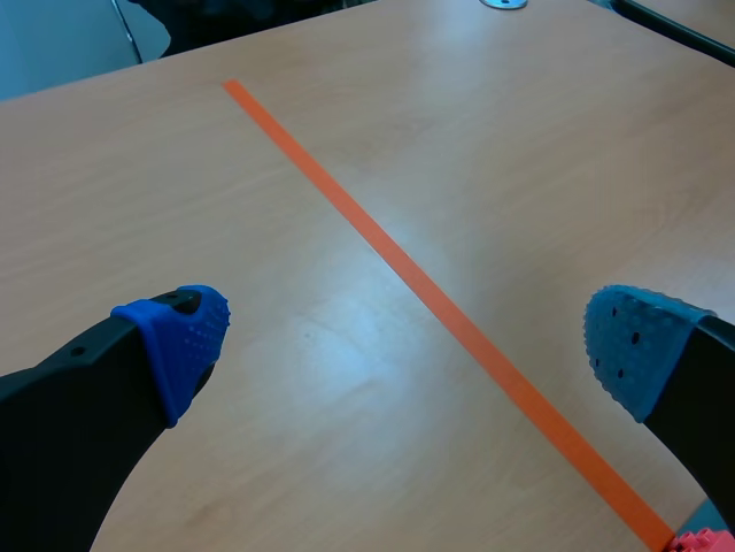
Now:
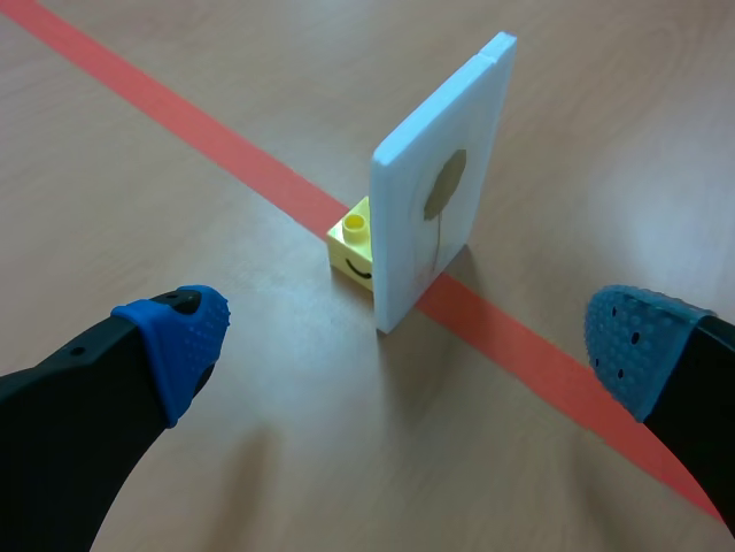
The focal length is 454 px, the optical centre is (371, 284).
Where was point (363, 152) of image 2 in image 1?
[448, 255]
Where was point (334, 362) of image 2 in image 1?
[413, 355]
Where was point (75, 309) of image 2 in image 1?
[299, 304]
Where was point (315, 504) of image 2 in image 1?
[394, 411]
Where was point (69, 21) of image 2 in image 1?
[305, 148]
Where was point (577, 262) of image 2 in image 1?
[545, 337]
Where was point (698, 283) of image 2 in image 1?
hidden
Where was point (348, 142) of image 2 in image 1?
[441, 248]
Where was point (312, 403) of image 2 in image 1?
[400, 370]
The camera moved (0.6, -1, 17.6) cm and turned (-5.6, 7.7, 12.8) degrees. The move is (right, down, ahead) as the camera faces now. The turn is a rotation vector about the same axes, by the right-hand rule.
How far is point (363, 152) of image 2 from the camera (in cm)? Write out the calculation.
In image 1: (448, 255)
Lens distortion: small
Without the rotation = (448, 255) rotated by (5.6, -7.7, -12.8) degrees = (374, 201)
Disparity in y = 201 − 152 = 49 px
Pixels from centre = 201 − 284 = -83 px
Depth = (focal length × move down − pixels from centre × move ahead) / disparity = (454 × (-1) − (-83) × 17.6) / 49 = (-454 − (-1460.8)) / 49 = 1006.8 / 49 = 20.5 cm
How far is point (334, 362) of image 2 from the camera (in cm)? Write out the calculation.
In image 1: (413, 355)
Lens distortion: small
Without the rotation = (413, 355) rotated by (5.6, -7.7, -12.8) degrees = (362, 306)
Disparity in y = 306 − 362 = -56 px
Pixels from centre = 306 − 284 = 22 px
Depth = (focal length × move down − pixels from centre × move ahead) / disparity = (454 × (-1) − 22 × 17.6) / (-56) = (-454 − 387.2) / (-56) = -841.2 / (-56) = 15.0 cm
